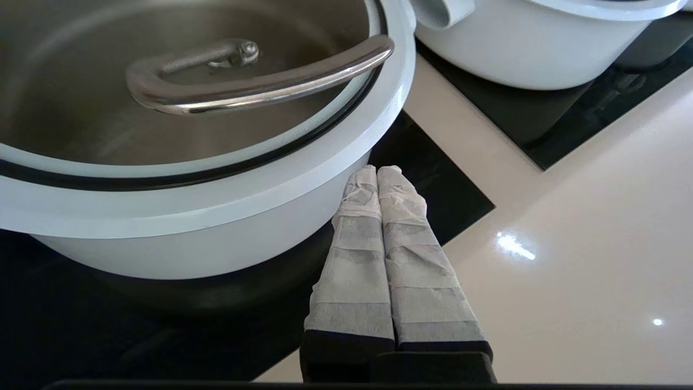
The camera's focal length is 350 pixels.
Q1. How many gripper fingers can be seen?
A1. There are two gripper fingers in view.

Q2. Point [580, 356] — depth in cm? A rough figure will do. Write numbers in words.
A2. Twenty-nine centimetres.

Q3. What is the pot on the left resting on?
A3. A black, glossy cooktop

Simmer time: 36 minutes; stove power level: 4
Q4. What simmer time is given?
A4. The simmer time given is 36 minutes.

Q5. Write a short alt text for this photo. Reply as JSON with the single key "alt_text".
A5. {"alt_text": "A gripper with tape-wrapped fingers beside a white pot with a glass lid and a curved metal handle"}

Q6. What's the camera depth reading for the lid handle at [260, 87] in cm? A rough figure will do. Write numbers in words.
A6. Thirteen centimetres.

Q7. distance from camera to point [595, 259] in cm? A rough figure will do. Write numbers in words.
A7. Thirty-four centimetres.

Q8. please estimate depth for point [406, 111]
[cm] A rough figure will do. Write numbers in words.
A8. Forty-one centimetres.

